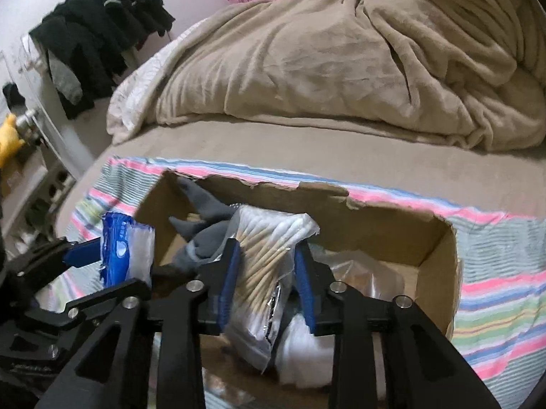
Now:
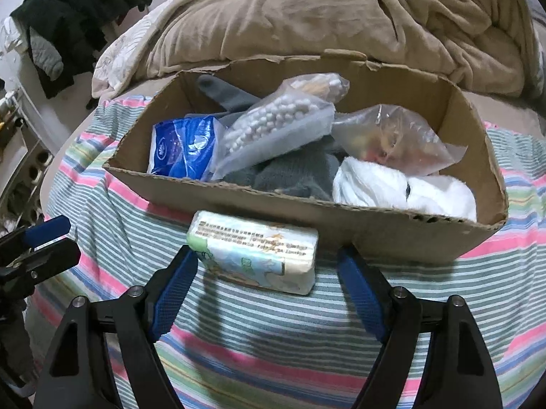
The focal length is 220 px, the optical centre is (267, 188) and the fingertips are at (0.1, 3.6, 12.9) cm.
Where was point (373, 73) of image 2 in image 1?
[354, 210]
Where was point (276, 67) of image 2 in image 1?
[251, 190]
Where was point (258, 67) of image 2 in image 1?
[234, 185]
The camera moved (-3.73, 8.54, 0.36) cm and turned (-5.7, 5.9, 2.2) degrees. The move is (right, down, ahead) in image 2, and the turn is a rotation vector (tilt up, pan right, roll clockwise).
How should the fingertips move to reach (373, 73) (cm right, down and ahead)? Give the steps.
Match in image 1: (354, 210)
Lens distortion: too large to triangulate
Depth ≈ 13.6 cm
Right of the camera ≈ 8.0 cm
Down from the camera ≈ -8.7 cm
Offset = (right, down, depth) − fingertips = (8.0, -8.7, 13.6) − (0.1, 3.6, 12.9) = (7.9, -12.3, 0.7) cm
Between the fingers? no
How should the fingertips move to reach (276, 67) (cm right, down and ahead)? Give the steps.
Match in image 1: (251, 190)
Lens distortion: too large to triangulate
Depth ≈ 16.3 cm
Right of the camera ≈ 0.8 cm
Down from the camera ≈ -10.0 cm
Offset = (right, down, depth) − fingertips = (0.8, -10.0, 16.3) − (0.1, 3.6, 12.9) = (0.7, -13.6, 3.4) cm
Between the fingers? no
